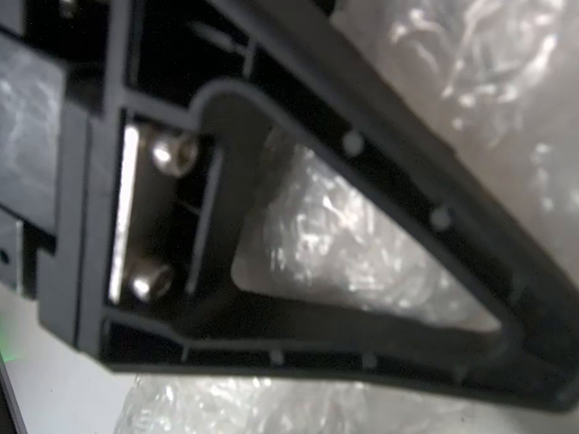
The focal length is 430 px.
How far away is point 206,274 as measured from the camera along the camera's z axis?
7.2 centimetres

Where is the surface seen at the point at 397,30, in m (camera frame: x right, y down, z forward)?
(0.015, -0.023, 0.059)

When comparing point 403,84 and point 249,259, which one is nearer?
point 403,84

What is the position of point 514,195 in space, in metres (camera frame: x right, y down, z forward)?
(0.030, -0.003, 0.056)

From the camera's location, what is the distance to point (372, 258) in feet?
0.22

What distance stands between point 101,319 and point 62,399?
0.909ft

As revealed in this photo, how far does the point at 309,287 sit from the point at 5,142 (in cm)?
5.2

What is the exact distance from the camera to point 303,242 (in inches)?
2.89

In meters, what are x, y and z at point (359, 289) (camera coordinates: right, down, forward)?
(0.012, 0.011, 0.069)

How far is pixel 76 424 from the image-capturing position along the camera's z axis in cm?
27.9

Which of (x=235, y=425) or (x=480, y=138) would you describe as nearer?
(x=480, y=138)

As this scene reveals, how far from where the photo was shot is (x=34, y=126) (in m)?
0.07

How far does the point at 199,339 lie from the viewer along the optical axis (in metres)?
0.07

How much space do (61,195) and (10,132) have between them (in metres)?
0.01

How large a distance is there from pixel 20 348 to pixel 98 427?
13.3 cm

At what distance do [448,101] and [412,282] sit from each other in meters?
0.03

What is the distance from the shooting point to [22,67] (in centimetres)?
6.4

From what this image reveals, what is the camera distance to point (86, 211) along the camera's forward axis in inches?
2.52

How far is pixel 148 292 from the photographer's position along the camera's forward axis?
0.221 feet

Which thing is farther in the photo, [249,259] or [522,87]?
[249,259]
